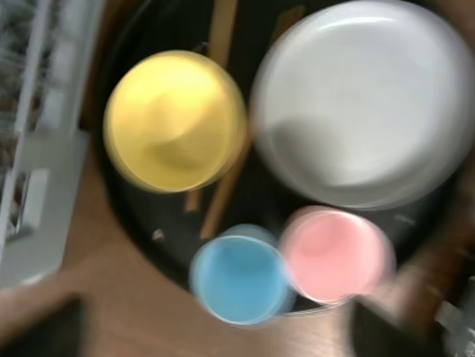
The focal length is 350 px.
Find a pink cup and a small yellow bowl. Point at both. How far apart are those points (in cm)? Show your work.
Pink cup: pixel (337, 253), depth ≈ 30.3 cm
Small yellow bowl: pixel (175, 113), depth ≈ 35.5 cm
Offset across the image ≈ 19.7 cm
Depth offset = 35.5 - 30.3 = 5.2 cm
Straight-line distance = sqrt(offset across the image^2 + depth offset^2) = sqrt(19.7^2 + 5.2^2) = 20.4 cm
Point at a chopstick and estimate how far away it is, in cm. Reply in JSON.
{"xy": [289, 16], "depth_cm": 33.7}
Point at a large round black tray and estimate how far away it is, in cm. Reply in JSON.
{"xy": [168, 26], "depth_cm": 34.9}
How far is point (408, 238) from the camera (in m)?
0.34
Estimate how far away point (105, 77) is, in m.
0.35
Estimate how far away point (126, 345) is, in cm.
40.2
